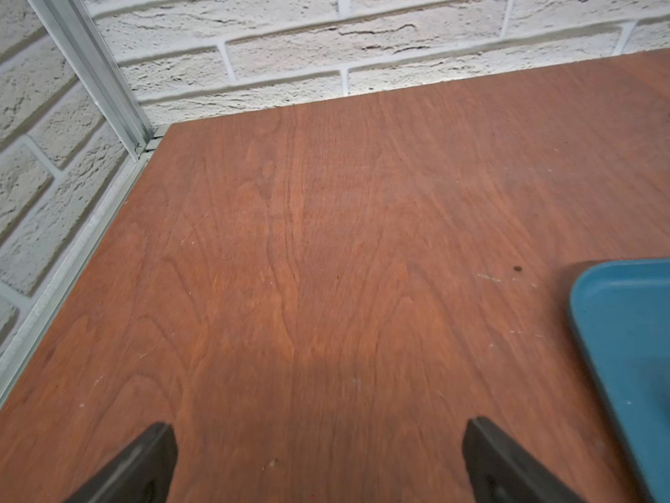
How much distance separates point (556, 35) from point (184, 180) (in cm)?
44.2

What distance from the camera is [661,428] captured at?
0.134 m

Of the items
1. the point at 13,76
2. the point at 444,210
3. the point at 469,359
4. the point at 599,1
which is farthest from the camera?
the point at 599,1

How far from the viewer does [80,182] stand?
13.41 inches

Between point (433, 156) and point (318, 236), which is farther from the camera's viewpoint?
point (433, 156)

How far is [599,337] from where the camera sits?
0.160 m

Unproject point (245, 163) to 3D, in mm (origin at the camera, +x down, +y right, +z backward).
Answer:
(-85, -93, -311)

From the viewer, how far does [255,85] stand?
1.249 feet

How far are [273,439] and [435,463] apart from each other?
0.076 metres

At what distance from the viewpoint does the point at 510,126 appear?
291mm

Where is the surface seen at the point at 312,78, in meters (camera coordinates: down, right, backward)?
(-0.201, -0.028, -0.377)

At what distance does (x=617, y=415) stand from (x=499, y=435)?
0.293ft

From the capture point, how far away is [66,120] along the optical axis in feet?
1.055

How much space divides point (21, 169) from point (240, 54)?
24.9 centimetres

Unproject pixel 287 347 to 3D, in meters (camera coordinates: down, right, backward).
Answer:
(0.053, -0.028, -0.180)

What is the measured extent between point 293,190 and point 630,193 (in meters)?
0.252

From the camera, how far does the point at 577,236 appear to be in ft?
0.669

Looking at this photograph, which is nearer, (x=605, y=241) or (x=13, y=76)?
(x=605, y=241)

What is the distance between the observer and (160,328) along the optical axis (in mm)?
202

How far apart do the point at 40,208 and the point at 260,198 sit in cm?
23.0

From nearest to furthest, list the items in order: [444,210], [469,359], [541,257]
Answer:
[469,359] < [541,257] < [444,210]

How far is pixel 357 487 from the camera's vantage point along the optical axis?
0.134 metres

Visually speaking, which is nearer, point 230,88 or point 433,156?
point 433,156
